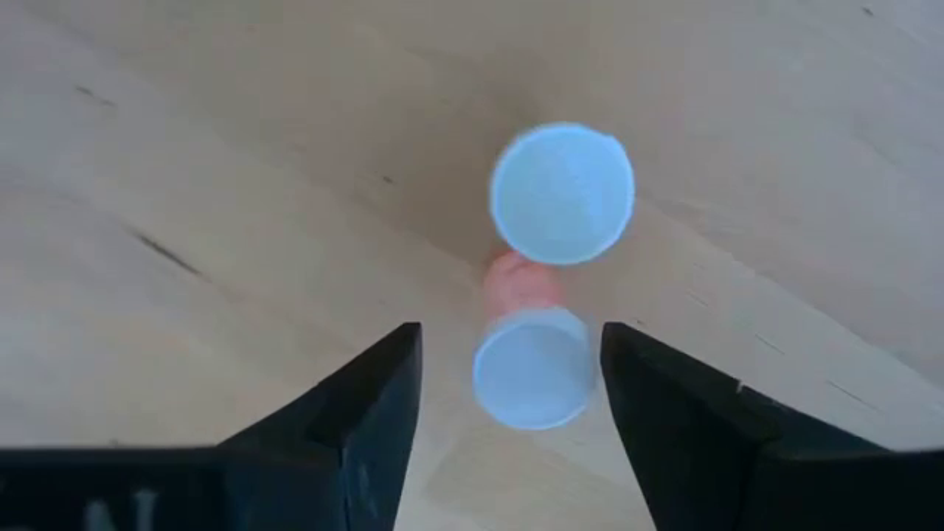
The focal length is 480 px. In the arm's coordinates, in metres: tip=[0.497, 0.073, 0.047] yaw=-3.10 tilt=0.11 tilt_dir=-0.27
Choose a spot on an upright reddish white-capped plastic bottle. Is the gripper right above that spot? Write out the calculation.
Upright reddish white-capped plastic bottle: at (533, 368)
Going straight down, the gripper lands at: (515, 340)
Error right in the picture ~ 0.003 m
Error up in the picture ~ 0.002 m
Picture right, in the arm's axes = (cos(yaw), sin(yaw)) = (cos(-3.10), sin(-3.10)) = (-0.999, -0.042)
Picture up, in the arm's axes = (-sin(yaw), cos(yaw)) = (0.042, -0.999)
Move = error right * picture right + error up * picture up = 0.003 * (-0.999, -0.042) + 0.002 * (0.042, -0.999) = (-0.003, -0.002) m
Goal = tip + move = (0.497, 0.073) + (-0.003, -0.002) = (0.494, 0.071) m
Length of the move = sqrt((-0.003)**2 + (-0.002)**2) = 0.004 m
Lined up (within 0.02 m)? 0.004 < 0.02, so yes
